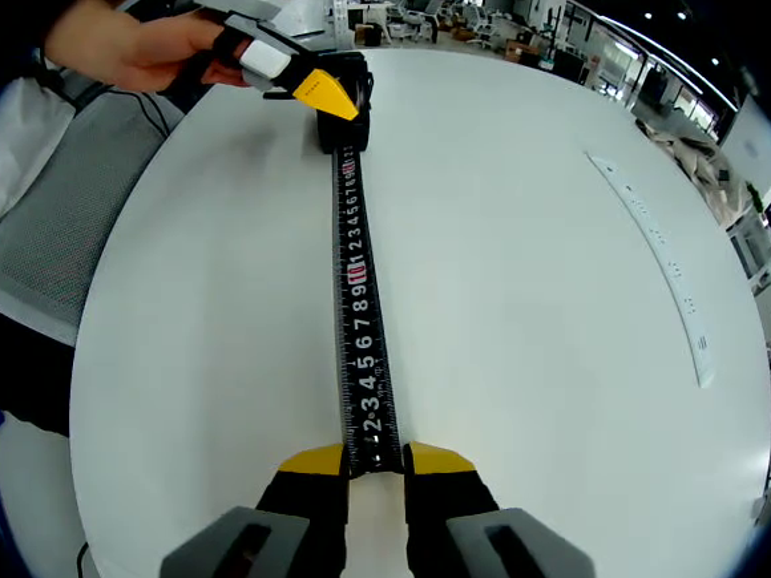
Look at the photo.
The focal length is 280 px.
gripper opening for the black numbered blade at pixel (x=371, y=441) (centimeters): 2.2
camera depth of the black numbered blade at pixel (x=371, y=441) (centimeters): 11.0
